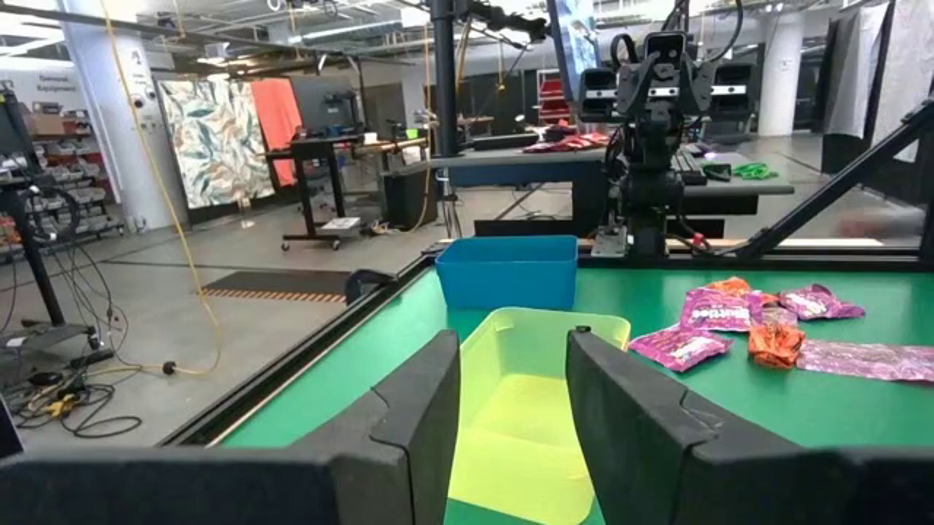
Input: Lateral offset, tool tip to the magenta packet located at (676, 347)?
Output: 19.8 cm right
Input: How much more must the gripper move forward for its fingers to be level with the magenta packet located at (676, 347)?
Output: 32.7 cm
